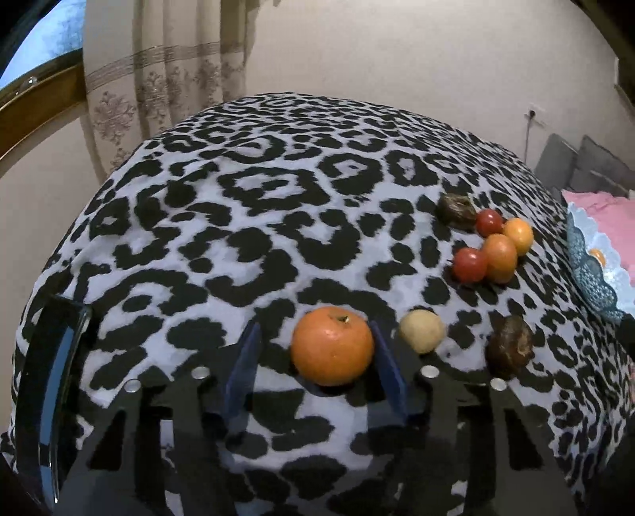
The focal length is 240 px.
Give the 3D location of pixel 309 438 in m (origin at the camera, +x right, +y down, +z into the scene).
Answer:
(-0.002, 0.081, 0.091)

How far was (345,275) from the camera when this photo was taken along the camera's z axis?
155 mm

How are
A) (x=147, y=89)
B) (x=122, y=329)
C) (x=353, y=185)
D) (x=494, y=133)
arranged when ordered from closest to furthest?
(x=122, y=329) → (x=353, y=185) → (x=147, y=89) → (x=494, y=133)

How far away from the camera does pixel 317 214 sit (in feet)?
0.621

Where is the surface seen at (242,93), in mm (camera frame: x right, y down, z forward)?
(-361, -844, 970)

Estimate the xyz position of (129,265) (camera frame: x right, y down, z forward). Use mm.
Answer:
(-132, 3, 138)

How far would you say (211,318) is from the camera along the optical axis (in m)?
0.126

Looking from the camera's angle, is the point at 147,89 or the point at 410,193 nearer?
the point at 410,193

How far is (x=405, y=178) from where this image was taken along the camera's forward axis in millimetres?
242

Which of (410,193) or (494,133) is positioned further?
(494,133)

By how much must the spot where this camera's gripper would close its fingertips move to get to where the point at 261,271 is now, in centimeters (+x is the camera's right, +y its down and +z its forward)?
(-3.3, -2.9, 2.1)

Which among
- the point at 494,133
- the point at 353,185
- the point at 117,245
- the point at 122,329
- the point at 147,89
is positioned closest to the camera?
the point at 122,329

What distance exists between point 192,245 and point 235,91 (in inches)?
46.05

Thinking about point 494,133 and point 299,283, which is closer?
point 299,283

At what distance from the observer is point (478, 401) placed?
0.189 ft

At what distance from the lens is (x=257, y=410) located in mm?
98

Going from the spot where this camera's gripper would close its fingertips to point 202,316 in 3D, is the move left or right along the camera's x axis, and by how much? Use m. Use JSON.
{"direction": "left", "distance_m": 0.063}

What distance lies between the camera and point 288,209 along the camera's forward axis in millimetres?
191

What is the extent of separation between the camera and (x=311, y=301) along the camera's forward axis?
0.464 ft

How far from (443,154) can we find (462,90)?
97.5cm

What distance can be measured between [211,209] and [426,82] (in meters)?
1.176

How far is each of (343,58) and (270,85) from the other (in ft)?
1.256

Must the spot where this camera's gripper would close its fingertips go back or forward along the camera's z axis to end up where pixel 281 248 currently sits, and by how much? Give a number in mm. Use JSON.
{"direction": "forward", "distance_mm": 34}

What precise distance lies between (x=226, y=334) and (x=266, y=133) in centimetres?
25.1

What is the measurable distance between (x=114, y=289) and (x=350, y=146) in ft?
0.907

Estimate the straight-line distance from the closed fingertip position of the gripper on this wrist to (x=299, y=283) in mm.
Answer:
29

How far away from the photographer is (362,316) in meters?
0.138
